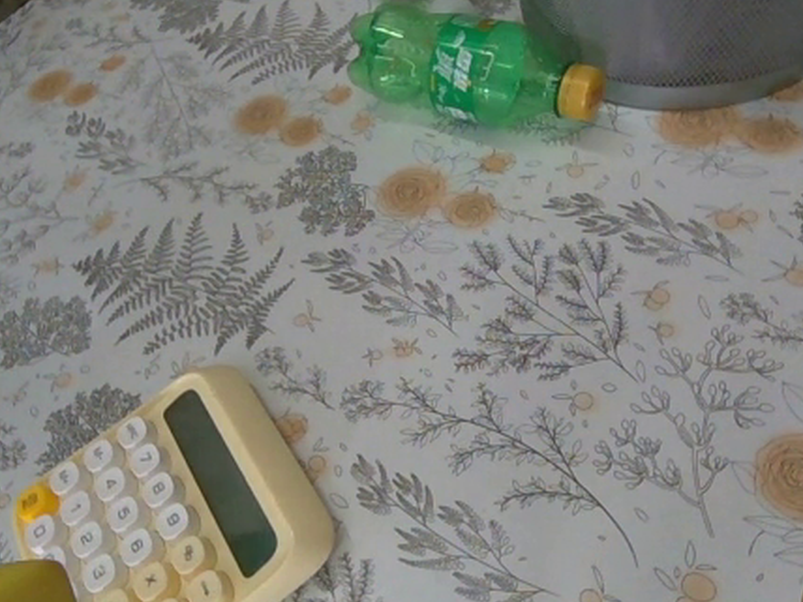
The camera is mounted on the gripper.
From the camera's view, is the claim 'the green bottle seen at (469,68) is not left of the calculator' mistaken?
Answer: no
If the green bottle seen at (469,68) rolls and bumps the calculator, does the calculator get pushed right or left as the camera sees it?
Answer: left
